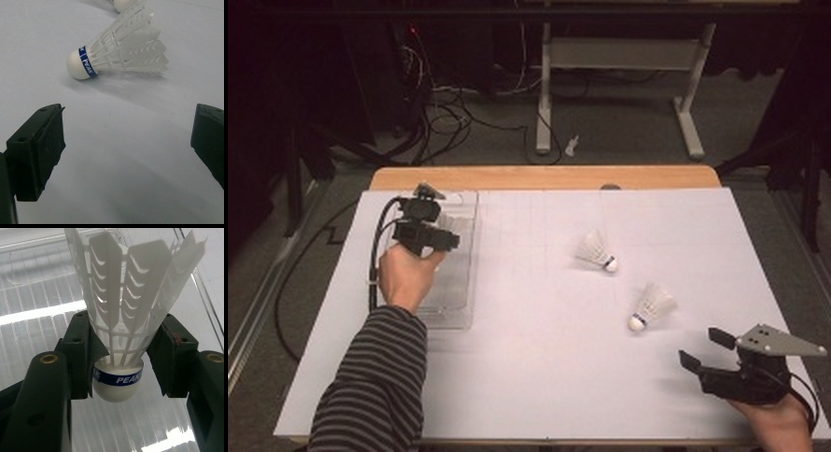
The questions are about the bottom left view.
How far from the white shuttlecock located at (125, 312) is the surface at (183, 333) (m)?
It's about 0.027 m.
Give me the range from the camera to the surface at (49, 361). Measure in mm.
Maybe 75 mm.
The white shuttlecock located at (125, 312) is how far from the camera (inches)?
Around 3.2 in.
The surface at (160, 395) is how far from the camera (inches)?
That's 6.5 in.
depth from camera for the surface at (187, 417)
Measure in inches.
It's 6.5 in away.
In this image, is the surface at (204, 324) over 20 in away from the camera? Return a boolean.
False
